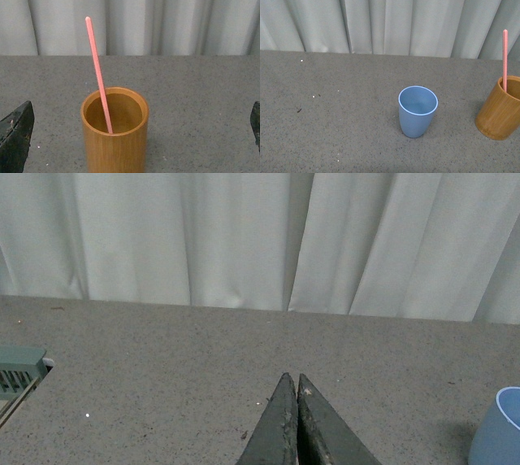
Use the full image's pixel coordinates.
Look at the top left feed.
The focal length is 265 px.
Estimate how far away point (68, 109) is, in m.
0.492
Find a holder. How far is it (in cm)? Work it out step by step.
Position in the image: (115, 146)
Edges: (85, 144), (145, 144)
Size in the image = 145 - 85 = 60 px
Real size ≈ 7.0 cm
Distance from the camera = focal length × real size / size in the image = 265 × 7.0 / 60 = 30.9 cm
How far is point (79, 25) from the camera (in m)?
0.610
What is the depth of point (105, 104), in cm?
33.7
